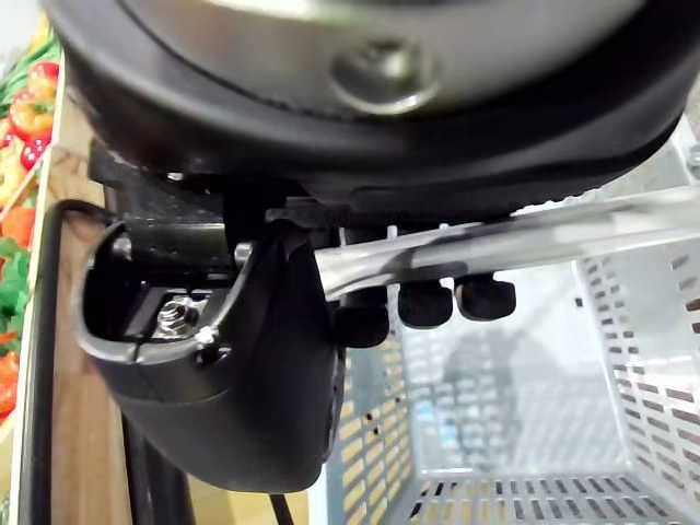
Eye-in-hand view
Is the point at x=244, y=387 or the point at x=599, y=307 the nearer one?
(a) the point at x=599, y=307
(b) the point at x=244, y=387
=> b
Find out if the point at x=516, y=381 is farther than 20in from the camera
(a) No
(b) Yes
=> a
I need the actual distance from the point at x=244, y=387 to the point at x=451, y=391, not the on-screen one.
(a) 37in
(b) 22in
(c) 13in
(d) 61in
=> c
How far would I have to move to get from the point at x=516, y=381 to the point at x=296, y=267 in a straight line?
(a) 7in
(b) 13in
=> b
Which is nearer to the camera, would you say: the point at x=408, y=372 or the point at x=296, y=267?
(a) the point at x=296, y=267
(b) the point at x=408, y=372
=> a
